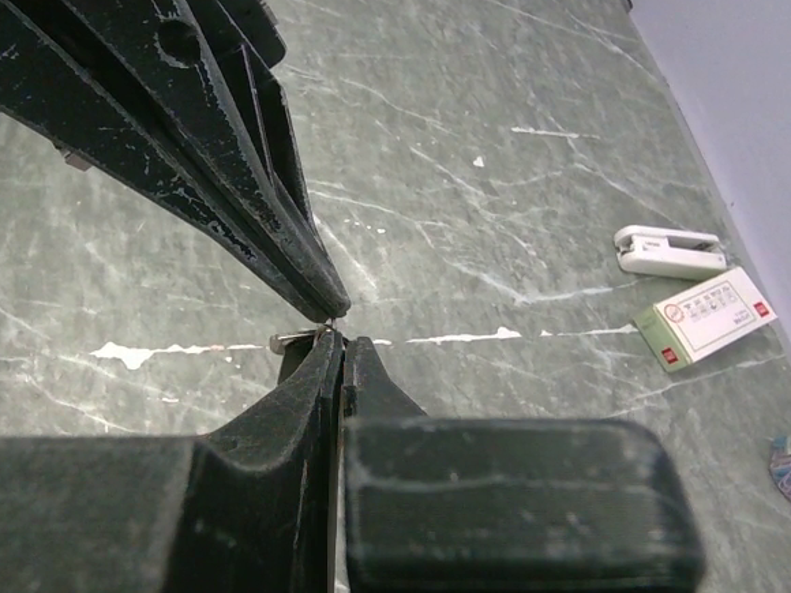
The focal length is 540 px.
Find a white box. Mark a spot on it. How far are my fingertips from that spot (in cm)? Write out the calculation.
Where the fingertips would meet: pixel (357, 341), depth ~ 14.9 cm
White box: pixel (696, 322), depth ~ 45.0 cm
Forward = object depth - fingertip depth = 45.0 - 14.9 = 30.1 cm
Right of the fingertips ~ 28.0 cm
Down from the fingertips ~ 1.8 cm
Total distance = sqrt(forward**2 + right**2 + down**2) = sqrt(30.1**2 + 28.0**2 + 1.8**2) = 41.1 cm
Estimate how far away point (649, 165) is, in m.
0.579
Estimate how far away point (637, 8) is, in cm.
71.7
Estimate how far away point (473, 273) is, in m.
0.466
